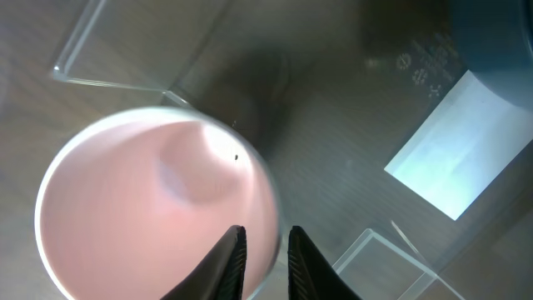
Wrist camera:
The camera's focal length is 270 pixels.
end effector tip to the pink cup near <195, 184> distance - 7cm
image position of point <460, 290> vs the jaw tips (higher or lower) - lower
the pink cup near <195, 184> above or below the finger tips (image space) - above
